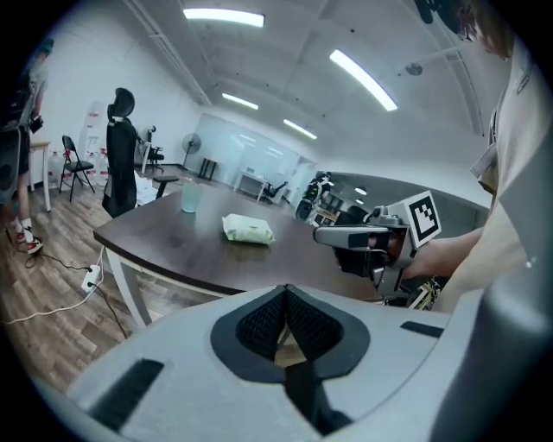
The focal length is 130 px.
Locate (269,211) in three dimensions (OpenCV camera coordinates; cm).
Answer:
(-8.0, -6.5, 94.4)

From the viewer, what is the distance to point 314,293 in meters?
0.09

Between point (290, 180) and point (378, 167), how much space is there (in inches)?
129.68

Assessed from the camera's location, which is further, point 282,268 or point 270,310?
point 282,268

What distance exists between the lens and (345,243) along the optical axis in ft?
0.56

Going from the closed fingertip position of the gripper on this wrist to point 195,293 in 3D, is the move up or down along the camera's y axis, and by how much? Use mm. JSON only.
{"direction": "down", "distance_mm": 108}

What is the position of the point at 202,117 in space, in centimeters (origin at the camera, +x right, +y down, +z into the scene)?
(-299.2, -398.6, 382.0)

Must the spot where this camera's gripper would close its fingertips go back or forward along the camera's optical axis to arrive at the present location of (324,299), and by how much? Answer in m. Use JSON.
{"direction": "back", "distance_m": 0.031}

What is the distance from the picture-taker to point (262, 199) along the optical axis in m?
4.87

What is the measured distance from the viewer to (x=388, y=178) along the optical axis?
7.443ft

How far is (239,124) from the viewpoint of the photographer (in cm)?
418.0

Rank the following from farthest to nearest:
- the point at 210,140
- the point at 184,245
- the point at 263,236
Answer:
the point at 210,140, the point at 263,236, the point at 184,245

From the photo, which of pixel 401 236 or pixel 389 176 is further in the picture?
pixel 389 176

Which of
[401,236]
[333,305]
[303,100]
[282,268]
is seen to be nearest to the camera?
[333,305]

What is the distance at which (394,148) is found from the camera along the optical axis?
2.14 meters

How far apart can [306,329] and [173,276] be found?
0.29 meters

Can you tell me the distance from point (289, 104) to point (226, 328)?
17.476 feet

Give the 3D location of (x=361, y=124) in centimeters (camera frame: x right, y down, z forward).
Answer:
(230.3, -273.3, 285.0)

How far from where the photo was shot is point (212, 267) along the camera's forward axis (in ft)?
0.93

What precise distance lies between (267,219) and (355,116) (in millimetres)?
4051

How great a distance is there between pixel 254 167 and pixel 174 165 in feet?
10.22

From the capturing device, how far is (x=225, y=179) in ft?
15.76

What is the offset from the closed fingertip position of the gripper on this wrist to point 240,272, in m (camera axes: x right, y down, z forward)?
(-0.109, 0.078, 0.202)

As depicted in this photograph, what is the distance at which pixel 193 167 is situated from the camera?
14.482ft

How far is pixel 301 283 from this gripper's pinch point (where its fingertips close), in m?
0.30

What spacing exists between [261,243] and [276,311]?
0.39m

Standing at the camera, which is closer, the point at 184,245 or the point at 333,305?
the point at 333,305
